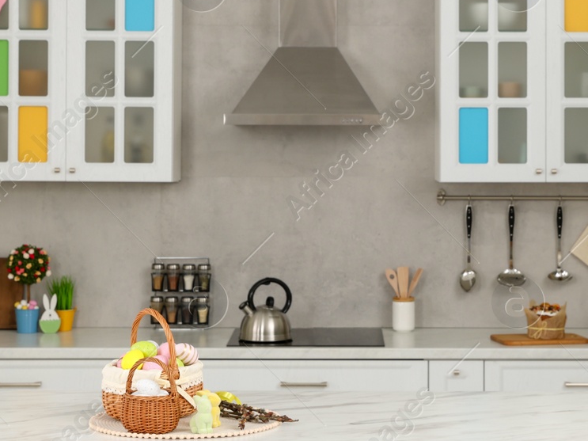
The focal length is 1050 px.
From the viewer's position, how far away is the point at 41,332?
433 centimetres

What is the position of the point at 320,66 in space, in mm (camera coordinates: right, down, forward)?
(104, -617, 4171)

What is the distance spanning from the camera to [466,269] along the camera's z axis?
4.40 meters

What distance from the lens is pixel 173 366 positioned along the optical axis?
2.39m

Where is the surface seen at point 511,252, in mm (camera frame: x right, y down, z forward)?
(913, 133, 4379)

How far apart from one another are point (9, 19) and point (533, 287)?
2.37 meters

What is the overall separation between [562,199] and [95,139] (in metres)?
1.92

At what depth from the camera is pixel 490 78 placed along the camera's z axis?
13.2 feet

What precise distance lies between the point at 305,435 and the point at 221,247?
213 cm

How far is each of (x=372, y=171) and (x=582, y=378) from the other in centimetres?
121

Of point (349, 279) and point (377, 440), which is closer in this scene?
point (377, 440)

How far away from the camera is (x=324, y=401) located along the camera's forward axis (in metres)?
2.73

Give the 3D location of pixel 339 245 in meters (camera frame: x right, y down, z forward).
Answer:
(0.19, 0.10, 4.43)

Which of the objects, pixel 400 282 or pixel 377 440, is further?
pixel 400 282

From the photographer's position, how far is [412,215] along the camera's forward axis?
441 centimetres

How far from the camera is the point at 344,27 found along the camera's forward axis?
437 cm

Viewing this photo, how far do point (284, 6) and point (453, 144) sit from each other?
2.97ft

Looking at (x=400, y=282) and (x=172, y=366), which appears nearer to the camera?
(x=172, y=366)

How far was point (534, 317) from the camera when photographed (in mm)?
4003

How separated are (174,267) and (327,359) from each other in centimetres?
85

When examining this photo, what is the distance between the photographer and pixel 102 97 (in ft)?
13.5
